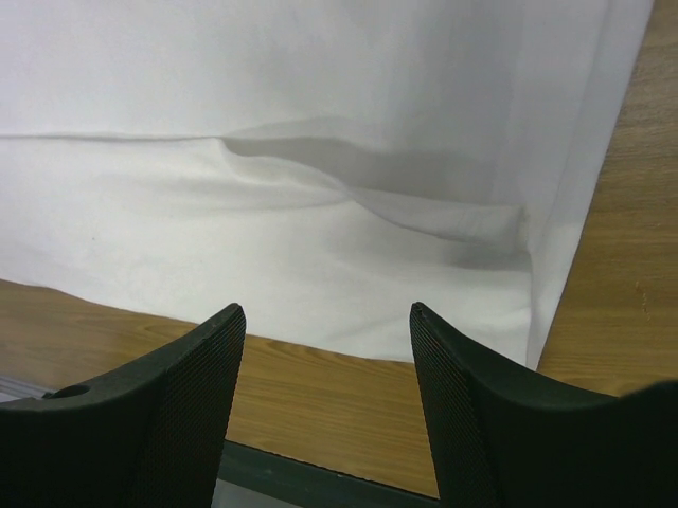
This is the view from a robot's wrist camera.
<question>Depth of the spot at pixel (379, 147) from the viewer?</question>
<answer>15.8 cm</answer>
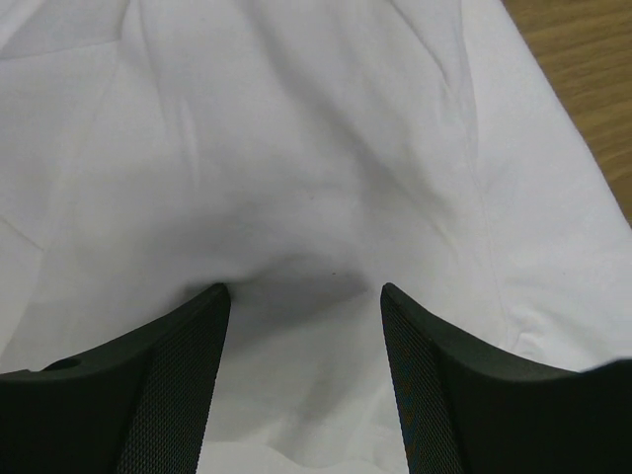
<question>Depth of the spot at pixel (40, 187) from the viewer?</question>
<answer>12.4 cm</answer>
